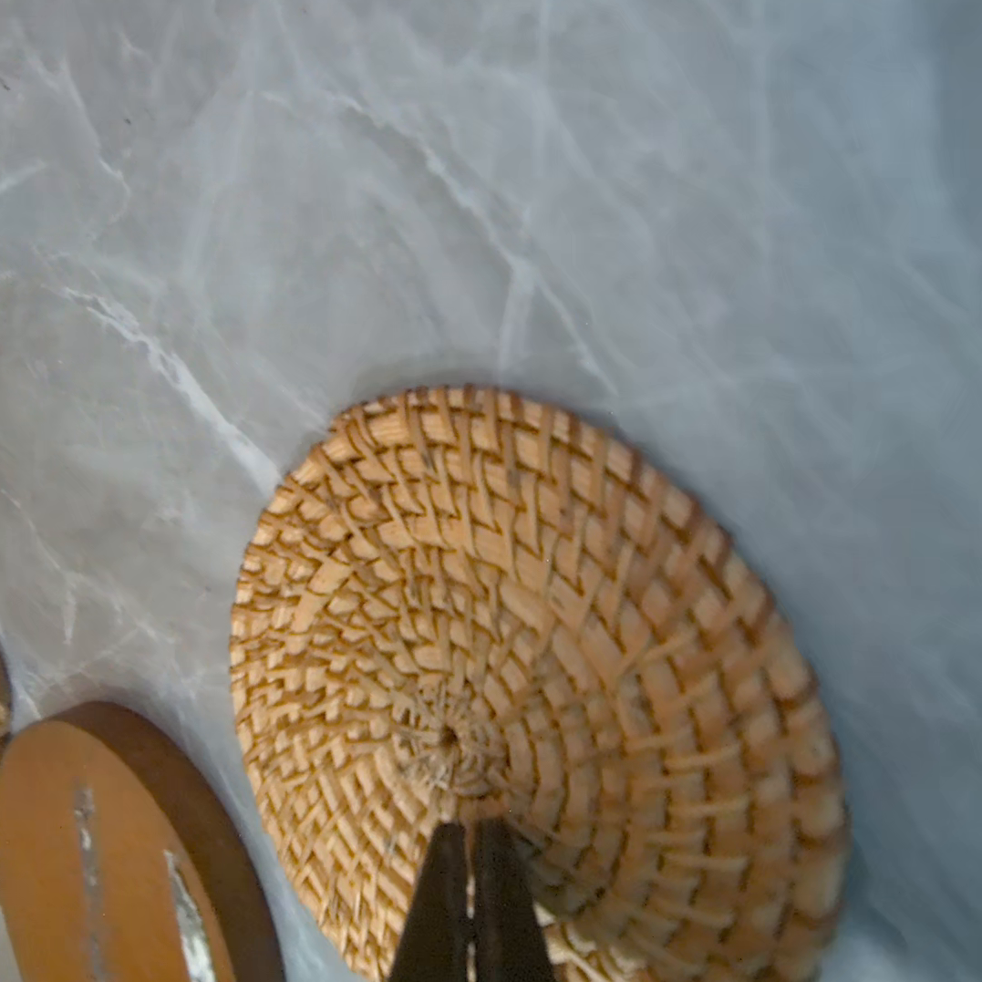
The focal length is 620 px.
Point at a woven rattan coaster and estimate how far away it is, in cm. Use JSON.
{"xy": [528, 637], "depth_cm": 9.0}
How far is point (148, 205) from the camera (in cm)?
12.9
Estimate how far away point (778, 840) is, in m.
0.076
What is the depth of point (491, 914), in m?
0.073
